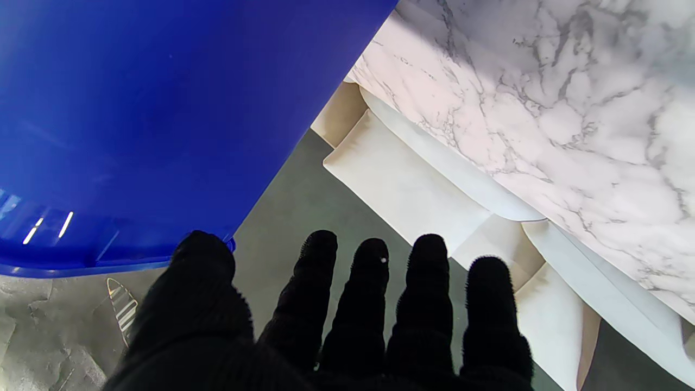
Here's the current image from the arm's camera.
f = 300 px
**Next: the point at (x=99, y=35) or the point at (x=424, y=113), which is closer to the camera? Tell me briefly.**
Pretty sure it's the point at (x=99, y=35).

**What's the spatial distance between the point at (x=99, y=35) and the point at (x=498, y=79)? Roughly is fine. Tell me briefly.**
About 25 cm, straight-line.

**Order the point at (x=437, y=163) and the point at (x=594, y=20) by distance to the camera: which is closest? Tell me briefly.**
The point at (x=594, y=20) is closer to the camera.

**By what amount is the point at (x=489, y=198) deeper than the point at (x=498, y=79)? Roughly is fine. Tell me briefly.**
Approximately 30 cm.

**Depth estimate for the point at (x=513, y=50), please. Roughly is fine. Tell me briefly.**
20 cm from the camera.

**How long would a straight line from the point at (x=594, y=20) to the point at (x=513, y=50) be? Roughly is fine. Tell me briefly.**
Straight line: 5 cm.

